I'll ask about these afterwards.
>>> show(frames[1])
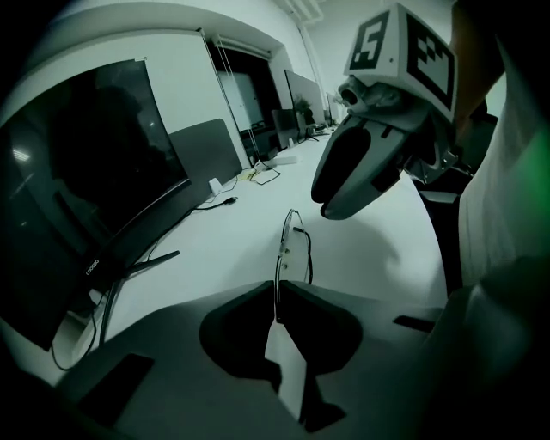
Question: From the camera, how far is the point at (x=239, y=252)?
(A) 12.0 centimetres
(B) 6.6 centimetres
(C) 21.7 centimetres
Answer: (C) 21.7 centimetres

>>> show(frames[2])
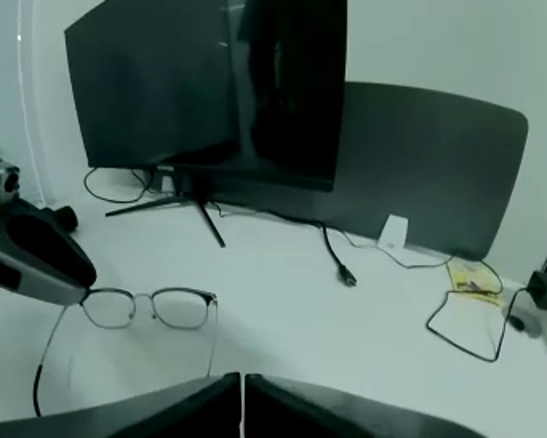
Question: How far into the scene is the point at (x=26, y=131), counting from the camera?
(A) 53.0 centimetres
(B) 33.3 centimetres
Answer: (A) 53.0 centimetres

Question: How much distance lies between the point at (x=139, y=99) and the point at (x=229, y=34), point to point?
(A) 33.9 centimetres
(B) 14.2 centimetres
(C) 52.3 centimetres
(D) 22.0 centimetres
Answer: (D) 22.0 centimetres

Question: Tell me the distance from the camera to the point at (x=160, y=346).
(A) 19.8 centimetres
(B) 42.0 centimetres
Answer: (A) 19.8 centimetres

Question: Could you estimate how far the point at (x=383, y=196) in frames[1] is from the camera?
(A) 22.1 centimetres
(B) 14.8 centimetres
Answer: (A) 22.1 centimetres

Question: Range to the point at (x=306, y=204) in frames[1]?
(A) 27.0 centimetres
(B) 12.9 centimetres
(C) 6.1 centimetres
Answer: (A) 27.0 centimetres

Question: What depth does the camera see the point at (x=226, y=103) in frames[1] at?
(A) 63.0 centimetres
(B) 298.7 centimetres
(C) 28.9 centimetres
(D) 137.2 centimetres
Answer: (A) 63.0 centimetres

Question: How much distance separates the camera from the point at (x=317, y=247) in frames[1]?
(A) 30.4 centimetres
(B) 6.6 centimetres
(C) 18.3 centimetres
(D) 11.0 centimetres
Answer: (C) 18.3 centimetres

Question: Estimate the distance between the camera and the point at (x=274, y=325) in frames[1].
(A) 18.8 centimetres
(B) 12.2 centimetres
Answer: (B) 12.2 centimetres

